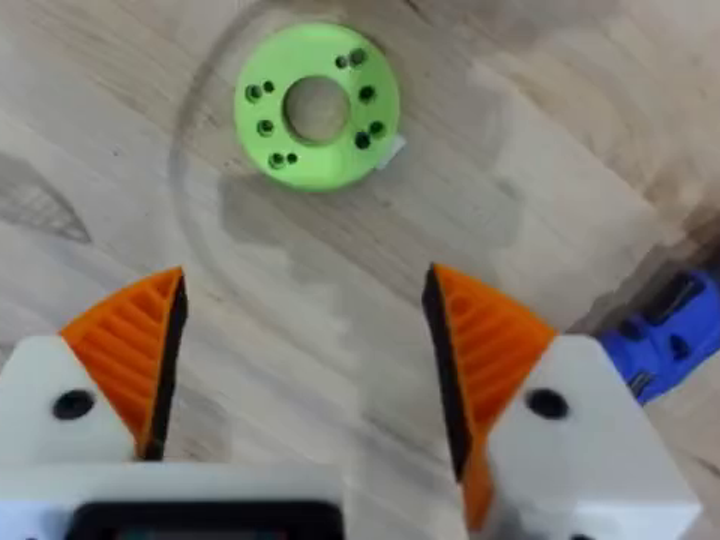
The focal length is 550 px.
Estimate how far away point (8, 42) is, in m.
0.308
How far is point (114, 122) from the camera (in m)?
0.323
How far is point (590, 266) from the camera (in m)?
0.344
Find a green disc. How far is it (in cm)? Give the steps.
Position in the image: (317, 50)
Opposite edges: (234, 106), (398, 106)
Apparent size = 398 − 234 = 164 px
Actual size ≈ 8.8 cm
Depth = focal length × actual size / apparent size = 550 × 8.8 / 164 = 29.5 cm
